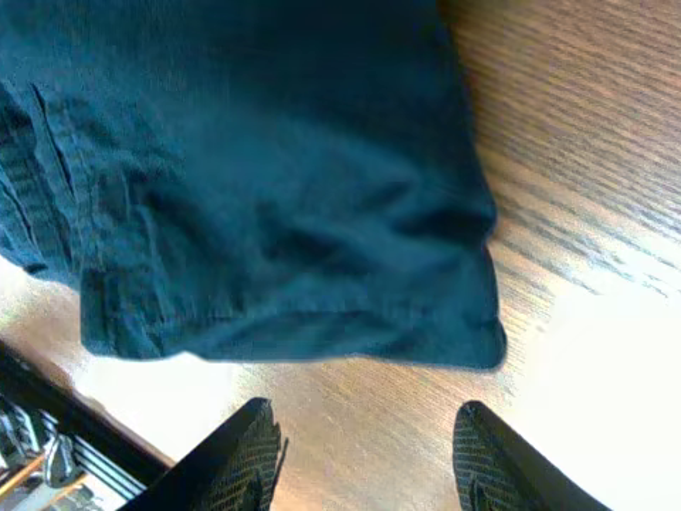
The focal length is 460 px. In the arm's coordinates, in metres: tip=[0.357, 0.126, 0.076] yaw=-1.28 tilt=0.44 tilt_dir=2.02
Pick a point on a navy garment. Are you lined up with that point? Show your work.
Navy garment: at (277, 193)
Going straight down, the gripper lands at: (457, 265)
Offset right in the picture ≈ -0.065 m
Offset up in the picture ≈ 0.016 m
Picture right, in the arm's axes = (cos(yaw), sin(yaw)) = (cos(-1.28), sin(-1.28)) = (0.287, -0.958)
Picture up, in the arm's axes = (-sin(yaw), cos(yaw)) = (0.958, 0.287)
Move = offset right * picture right + offset up * picture up = -0.065 * (0.287, -0.958) + 0.016 * (0.958, 0.287) = (-0.003, 0.067) m
New position = tip + move = (0.357, 0.126) + (-0.003, 0.067) = (0.354, 0.193) m
Length of the move = sqrt((-0.003)^2 + 0.067^2) = 0.067 m
Lined up (within 0.02 m)? 0.067 >= 0.02, so no
